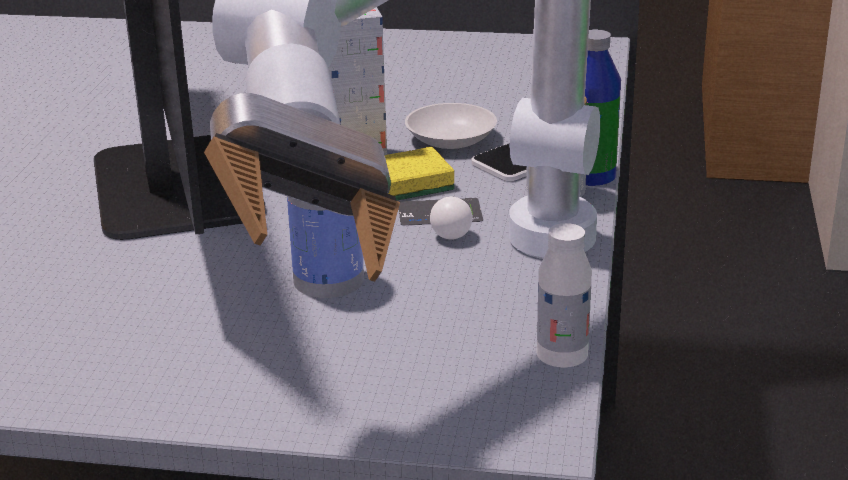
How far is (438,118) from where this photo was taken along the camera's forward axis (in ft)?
5.189

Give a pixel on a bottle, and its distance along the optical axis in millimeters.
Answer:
(564, 298), 1100 millimeters

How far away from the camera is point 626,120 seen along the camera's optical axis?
1.906 meters

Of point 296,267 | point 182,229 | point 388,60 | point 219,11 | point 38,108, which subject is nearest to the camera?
point 219,11

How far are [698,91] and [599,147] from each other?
1960 millimetres

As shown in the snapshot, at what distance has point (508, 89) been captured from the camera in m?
1.688

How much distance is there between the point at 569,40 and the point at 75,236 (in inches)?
21.33

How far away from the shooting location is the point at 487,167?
4.821 feet

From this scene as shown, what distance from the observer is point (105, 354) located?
3.821ft

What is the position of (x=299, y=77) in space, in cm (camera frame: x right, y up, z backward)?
(-8.1, 10.6, -86.7)

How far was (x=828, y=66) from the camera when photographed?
8.647ft

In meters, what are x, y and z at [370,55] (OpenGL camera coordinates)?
(-0.057, 0.197, -1.419)

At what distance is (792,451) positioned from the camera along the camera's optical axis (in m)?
2.024

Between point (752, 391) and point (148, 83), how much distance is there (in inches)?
47.83

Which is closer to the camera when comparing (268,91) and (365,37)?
(268,91)

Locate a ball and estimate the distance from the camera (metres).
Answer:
[451,218], 1.312 metres

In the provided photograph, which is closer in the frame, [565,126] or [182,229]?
[565,126]

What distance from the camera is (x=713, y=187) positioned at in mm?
2824

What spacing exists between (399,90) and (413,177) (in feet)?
1.007
